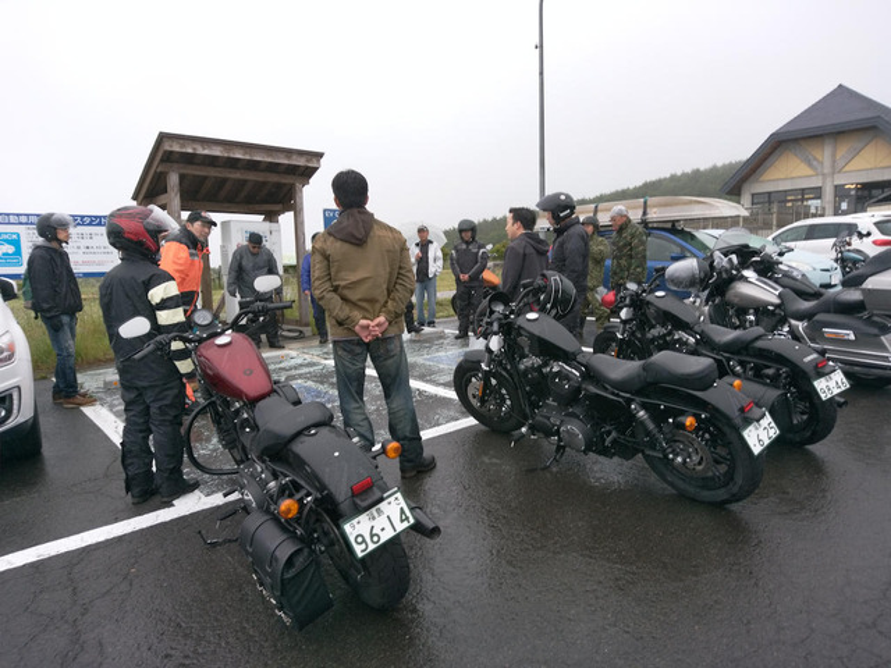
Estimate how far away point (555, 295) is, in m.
3.951
